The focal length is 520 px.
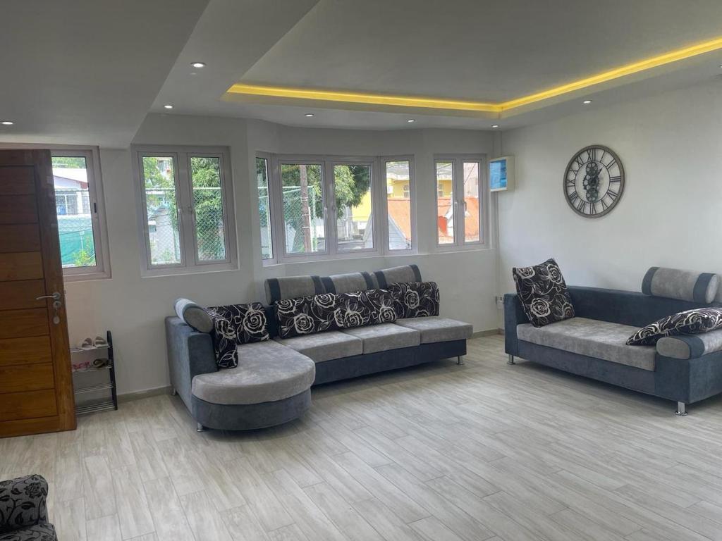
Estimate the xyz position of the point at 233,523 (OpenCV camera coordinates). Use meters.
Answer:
(-0.66, 1.30, 2.67)

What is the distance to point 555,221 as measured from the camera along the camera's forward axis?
19.0 feet

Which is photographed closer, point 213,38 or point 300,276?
point 213,38

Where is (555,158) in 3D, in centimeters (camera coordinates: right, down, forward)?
(213, -123, 569)

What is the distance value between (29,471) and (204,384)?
1.18 m

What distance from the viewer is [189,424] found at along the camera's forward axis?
403 cm

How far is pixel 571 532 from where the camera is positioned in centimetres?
247

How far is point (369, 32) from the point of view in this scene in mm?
3156

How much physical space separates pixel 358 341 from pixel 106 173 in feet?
8.68

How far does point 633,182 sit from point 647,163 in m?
0.22

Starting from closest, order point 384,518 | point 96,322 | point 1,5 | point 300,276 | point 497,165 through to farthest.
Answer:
point 1,5, point 384,518, point 96,322, point 300,276, point 497,165

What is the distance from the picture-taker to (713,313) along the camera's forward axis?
151 inches

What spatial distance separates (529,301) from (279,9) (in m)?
3.65

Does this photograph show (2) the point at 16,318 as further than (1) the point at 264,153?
No

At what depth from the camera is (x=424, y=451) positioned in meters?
3.43

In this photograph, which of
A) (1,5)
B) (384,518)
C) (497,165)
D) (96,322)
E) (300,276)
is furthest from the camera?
(497,165)

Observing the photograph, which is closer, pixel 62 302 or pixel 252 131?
pixel 62 302

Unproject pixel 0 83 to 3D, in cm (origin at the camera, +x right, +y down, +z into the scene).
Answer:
(-172, -89, 248)

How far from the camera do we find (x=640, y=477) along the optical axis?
9.70 ft

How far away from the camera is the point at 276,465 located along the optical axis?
3.29 m

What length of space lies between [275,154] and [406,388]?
2.76 m

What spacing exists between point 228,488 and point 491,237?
462cm

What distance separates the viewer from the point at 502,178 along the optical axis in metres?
6.25
